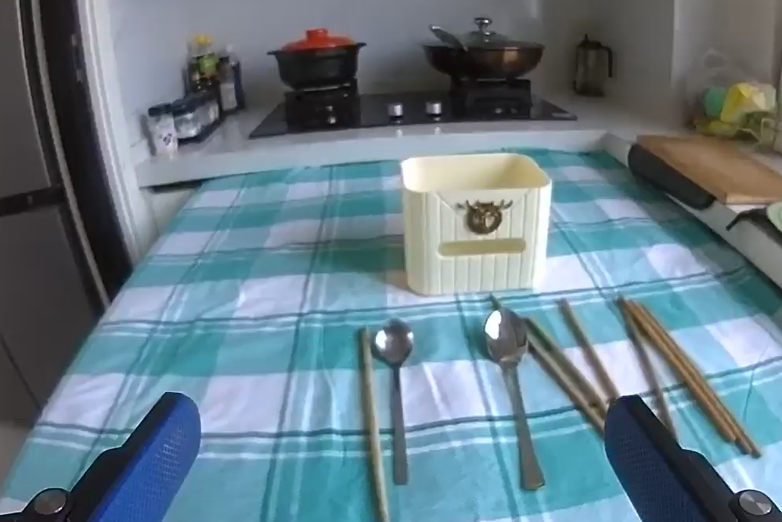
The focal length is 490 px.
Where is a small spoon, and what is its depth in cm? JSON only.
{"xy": [392, 341], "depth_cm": 45.9}
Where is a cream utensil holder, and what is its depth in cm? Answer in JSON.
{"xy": [474, 213], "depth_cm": 49.8}
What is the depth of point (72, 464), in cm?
32.6
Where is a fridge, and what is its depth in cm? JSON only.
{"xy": [18, 255], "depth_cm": 93.1}
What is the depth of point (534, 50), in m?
1.082
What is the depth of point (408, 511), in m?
0.304
